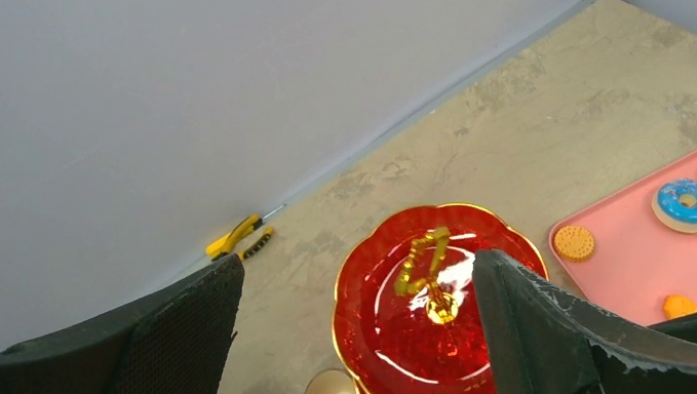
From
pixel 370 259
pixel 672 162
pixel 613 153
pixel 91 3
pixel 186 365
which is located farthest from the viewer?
pixel 613 153

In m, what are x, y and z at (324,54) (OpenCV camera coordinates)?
(-0.032, -0.198, 0.614)

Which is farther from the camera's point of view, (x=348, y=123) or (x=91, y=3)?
(x=348, y=123)

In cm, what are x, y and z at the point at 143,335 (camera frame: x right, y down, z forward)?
(-4.1, 2.7, 9.2)

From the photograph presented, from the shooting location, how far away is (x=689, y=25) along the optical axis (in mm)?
691

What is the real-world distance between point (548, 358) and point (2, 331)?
0.772 meters

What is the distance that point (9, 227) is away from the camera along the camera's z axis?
56.1 cm

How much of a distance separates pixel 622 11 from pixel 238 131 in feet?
2.251

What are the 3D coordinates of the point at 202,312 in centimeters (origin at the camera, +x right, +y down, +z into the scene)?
(-3.8, 3.0, 11.9)

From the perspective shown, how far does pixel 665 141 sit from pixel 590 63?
0.613 feet

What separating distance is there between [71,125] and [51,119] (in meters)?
0.019

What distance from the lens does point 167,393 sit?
0.336ft

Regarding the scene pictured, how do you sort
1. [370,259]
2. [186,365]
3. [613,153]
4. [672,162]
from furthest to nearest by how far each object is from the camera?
[613,153] → [672,162] → [370,259] → [186,365]

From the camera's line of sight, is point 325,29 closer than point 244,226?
Yes

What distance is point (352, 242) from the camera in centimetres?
64.6

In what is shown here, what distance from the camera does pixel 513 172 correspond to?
62.5 centimetres

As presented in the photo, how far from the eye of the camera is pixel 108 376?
3.22 inches

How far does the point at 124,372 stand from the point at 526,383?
8.8 centimetres

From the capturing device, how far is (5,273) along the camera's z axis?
1.953 ft

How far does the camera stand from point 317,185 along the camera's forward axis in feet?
2.386

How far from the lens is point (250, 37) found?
1.808 feet

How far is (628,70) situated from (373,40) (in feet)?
1.352
